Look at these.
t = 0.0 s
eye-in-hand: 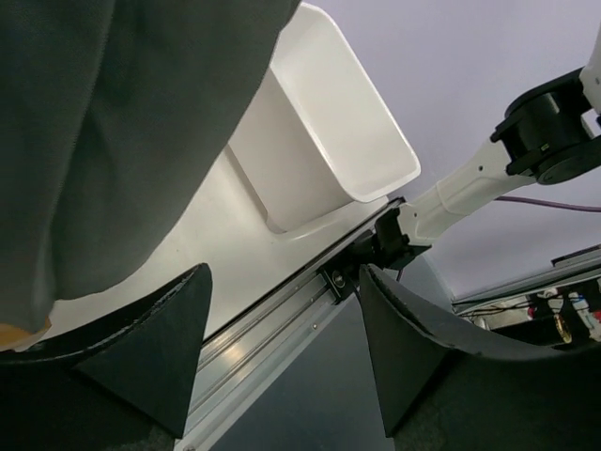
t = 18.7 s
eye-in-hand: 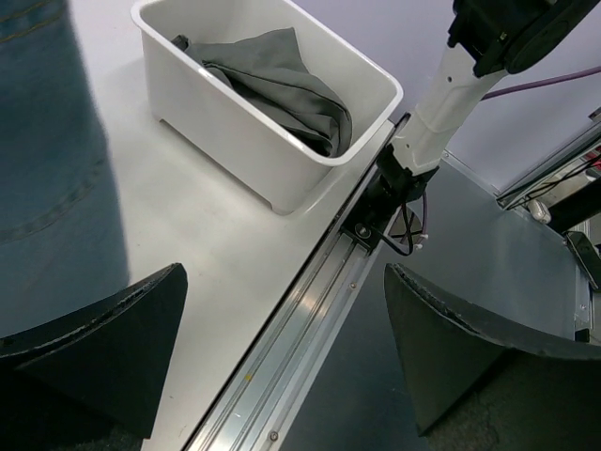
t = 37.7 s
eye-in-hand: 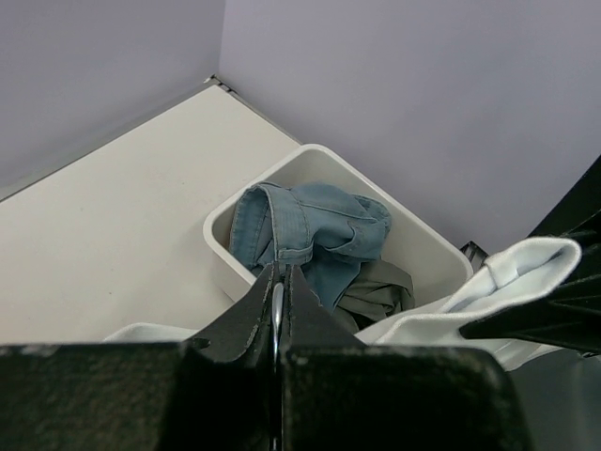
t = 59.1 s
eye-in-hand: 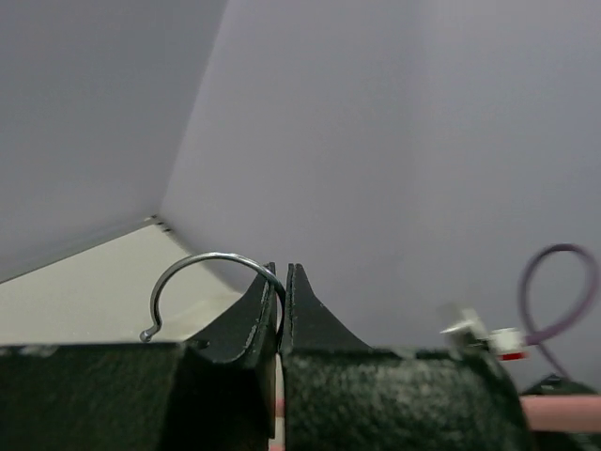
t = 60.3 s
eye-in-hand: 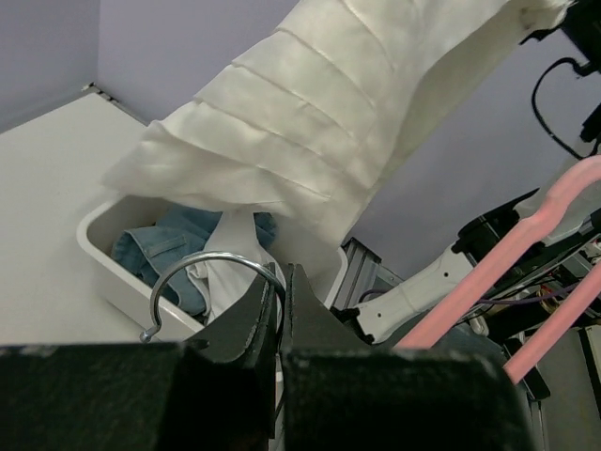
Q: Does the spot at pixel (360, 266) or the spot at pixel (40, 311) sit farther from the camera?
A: The farther one is the spot at pixel (360, 266).
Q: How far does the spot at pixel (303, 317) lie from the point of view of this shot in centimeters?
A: Looks like 9.1 cm.
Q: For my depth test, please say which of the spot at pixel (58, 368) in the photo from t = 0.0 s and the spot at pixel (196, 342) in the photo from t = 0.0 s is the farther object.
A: I think the spot at pixel (196, 342) in the photo from t = 0.0 s.
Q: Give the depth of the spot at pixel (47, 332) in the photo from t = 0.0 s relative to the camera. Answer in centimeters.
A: Looks like 33.2 cm.
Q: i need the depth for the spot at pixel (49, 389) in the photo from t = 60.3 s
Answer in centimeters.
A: Roughly 3.1 cm from the viewpoint.
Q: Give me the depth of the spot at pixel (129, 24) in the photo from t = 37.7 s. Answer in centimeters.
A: Close to 63.5 cm.
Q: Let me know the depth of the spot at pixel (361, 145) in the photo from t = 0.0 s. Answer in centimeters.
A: Looks like 69.8 cm.
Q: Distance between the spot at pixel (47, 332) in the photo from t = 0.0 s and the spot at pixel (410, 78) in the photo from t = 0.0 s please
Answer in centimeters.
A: Straight line: 81.7 cm.
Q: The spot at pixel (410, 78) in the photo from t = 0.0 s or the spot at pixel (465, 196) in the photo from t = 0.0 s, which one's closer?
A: Closer: the spot at pixel (465, 196) in the photo from t = 0.0 s
